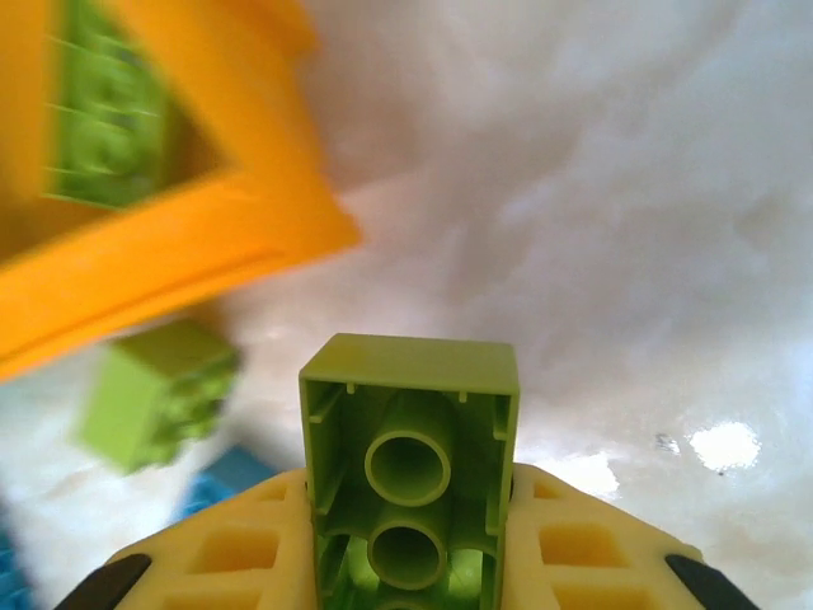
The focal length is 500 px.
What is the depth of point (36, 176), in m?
0.151
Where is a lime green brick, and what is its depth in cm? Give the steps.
Location: (114, 108)
Edge pixels: (109, 207), (118, 29)
Apparent size = √((118 - 109)² + (207 - 29)²) = 178 px
True size ≈ 4.5 cm
Depth = focal length · true size / apparent size = 500 · 4.5 / 178 = 12.6 cm
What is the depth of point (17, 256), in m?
0.150
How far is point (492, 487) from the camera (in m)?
0.079
